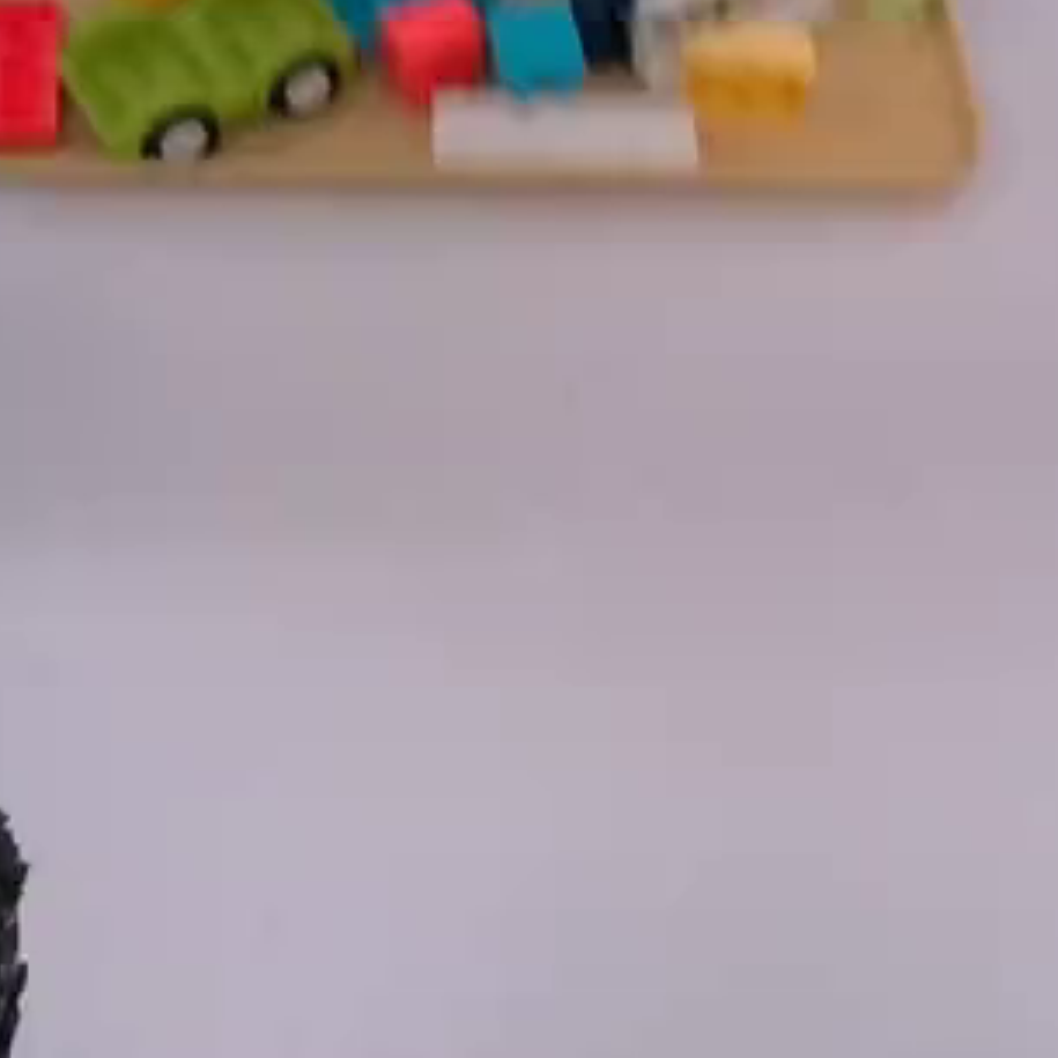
width of the small yellow block near <751, 64>? Roughly is fine. Reply in plain English.
Answer: 5cm wide.
Say the depth of the small yellow block near <751, 64>. Roughly is fine. Reply in plain English.
Answer: It's roughly 49cm from the lens.
